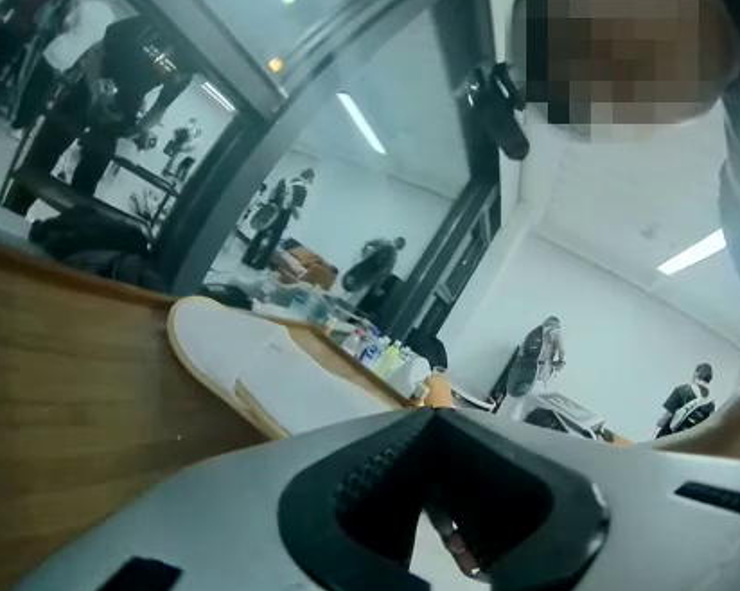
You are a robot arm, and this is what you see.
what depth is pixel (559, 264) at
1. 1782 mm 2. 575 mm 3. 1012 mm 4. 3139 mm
4

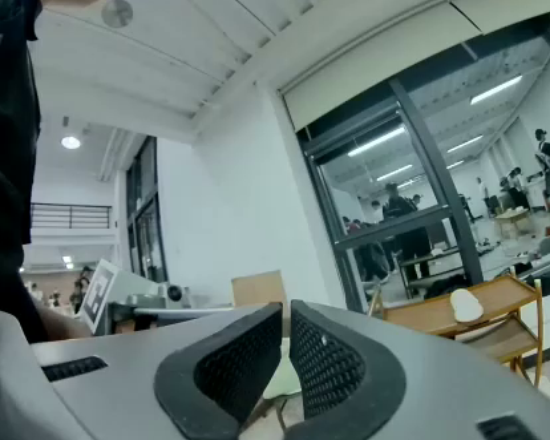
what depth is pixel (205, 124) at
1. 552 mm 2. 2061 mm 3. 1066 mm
2

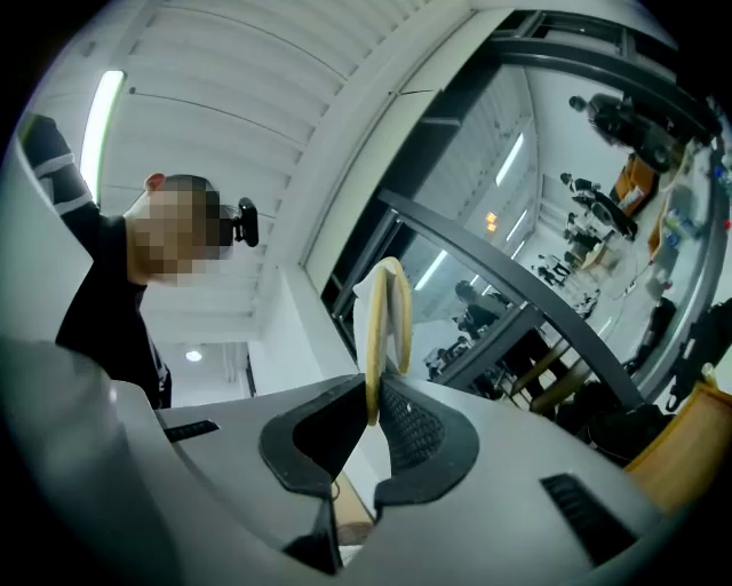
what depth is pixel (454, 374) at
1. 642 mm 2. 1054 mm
1

